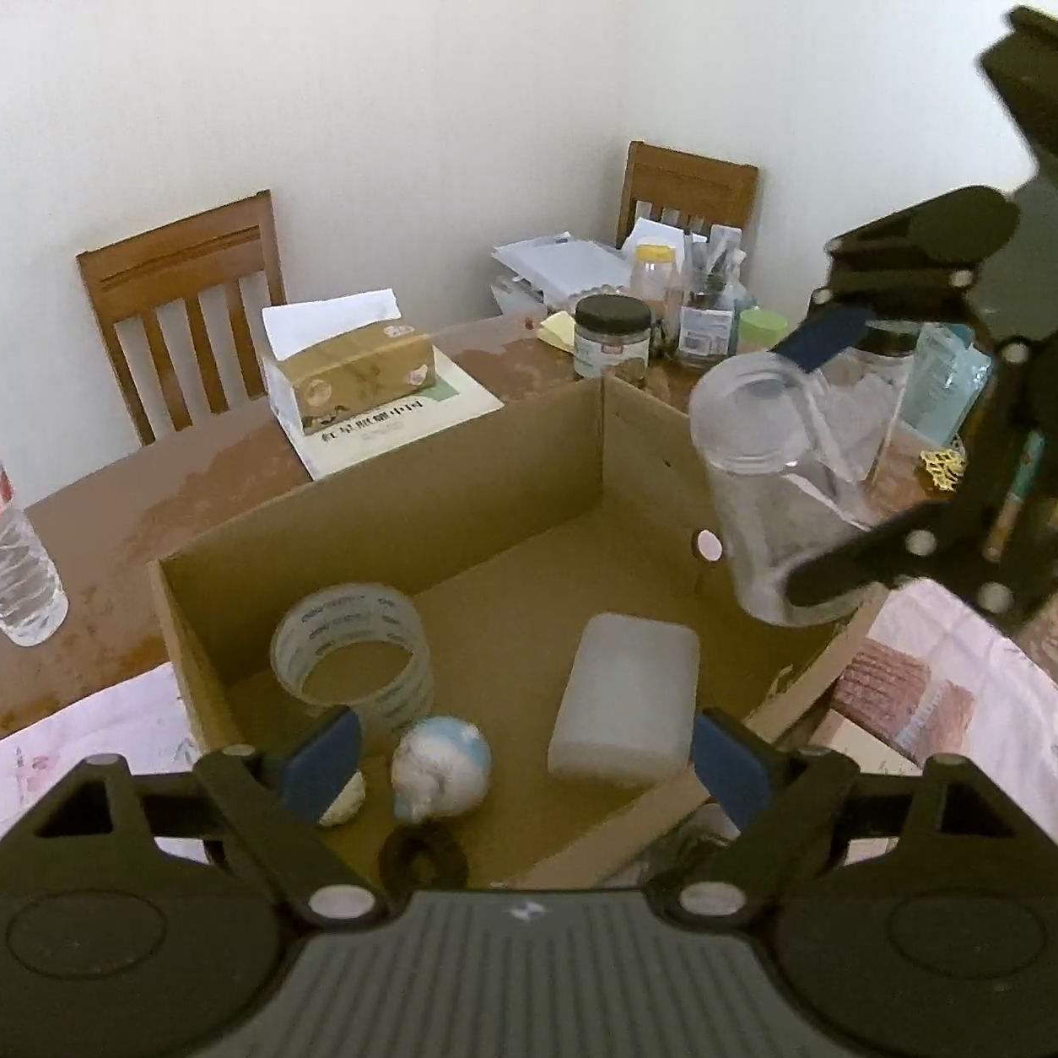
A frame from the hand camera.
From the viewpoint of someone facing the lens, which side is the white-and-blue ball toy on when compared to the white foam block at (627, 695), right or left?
right

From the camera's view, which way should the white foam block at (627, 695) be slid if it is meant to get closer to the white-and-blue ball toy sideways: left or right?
left

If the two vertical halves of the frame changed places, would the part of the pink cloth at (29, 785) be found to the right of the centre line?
yes

